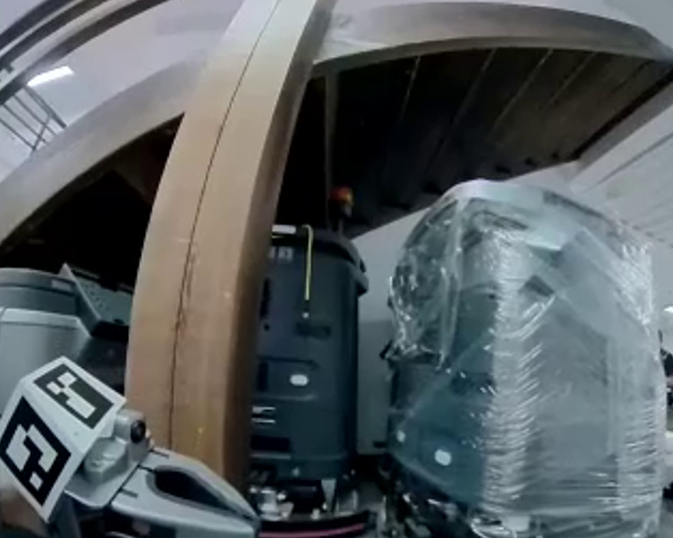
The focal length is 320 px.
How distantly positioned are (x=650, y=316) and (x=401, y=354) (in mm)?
709

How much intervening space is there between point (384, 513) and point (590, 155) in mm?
2884

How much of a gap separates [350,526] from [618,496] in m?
0.823

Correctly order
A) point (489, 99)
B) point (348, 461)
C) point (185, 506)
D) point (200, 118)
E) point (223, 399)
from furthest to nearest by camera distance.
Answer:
point (489, 99)
point (348, 461)
point (200, 118)
point (223, 399)
point (185, 506)

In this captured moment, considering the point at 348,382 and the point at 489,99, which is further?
the point at 489,99

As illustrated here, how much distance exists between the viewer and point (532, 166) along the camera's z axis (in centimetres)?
221.2

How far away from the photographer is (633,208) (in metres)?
2.648

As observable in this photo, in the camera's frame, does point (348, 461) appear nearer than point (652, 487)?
No

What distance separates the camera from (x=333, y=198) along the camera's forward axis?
1305 mm

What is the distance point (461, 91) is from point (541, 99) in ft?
1.794

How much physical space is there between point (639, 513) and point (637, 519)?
0.060ft

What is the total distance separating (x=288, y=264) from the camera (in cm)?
111.3

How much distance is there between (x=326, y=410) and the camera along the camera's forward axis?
970 millimetres

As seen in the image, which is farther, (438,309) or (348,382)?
(348,382)

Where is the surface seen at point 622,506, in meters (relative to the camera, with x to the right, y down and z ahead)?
(0.642, 0.498, 0.409)

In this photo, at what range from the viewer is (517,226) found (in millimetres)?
656

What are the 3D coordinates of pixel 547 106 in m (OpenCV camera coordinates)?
(0.985, -0.899, 1.447)

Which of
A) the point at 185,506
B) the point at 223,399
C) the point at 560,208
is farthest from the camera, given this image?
the point at 560,208

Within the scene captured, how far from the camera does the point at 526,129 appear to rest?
1.641 m

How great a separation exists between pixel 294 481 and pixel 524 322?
84.9cm

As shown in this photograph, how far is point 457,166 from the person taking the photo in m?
1.804

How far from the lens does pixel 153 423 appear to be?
1.332 feet

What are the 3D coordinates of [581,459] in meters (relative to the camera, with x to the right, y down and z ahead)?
(0.494, 0.360, 0.452)
